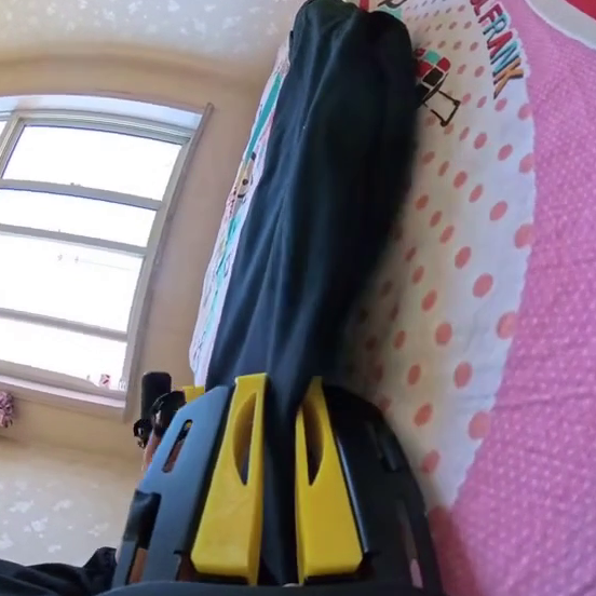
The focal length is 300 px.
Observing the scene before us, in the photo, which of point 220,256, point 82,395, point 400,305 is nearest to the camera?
point 400,305

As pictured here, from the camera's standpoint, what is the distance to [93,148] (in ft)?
5.275

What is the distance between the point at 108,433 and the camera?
4.472 ft

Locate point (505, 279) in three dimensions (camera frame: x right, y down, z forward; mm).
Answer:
(63, -9, 83)

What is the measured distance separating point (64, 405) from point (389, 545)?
1834 mm

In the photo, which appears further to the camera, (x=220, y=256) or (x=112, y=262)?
(x=112, y=262)

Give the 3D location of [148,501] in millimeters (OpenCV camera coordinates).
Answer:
(-38, 49, 58)

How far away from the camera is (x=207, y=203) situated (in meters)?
1.613

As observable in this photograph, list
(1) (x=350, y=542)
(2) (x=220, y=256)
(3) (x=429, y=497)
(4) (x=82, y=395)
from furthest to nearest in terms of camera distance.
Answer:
(4) (x=82, y=395) > (2) (x=220, y=256) > (3) (x=429, y=497) > (1) (x=350, y=542)

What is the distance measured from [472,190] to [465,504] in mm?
111

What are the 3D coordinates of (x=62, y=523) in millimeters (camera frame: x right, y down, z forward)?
(-955, 833, 736)

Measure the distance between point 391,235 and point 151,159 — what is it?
2028 millimetres

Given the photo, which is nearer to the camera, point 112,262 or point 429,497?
point 429,497

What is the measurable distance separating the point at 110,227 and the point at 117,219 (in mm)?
59

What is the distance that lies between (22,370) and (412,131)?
2033 mm

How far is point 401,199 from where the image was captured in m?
0.158

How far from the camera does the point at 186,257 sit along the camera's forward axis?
5.163ft

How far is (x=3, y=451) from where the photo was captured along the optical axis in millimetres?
953

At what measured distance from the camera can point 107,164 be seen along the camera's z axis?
1628mm

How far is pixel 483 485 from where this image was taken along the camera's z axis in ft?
0.197

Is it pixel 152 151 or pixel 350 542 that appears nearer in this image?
pixel 350 542

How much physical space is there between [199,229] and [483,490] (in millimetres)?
1694

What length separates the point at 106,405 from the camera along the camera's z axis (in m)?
1.341
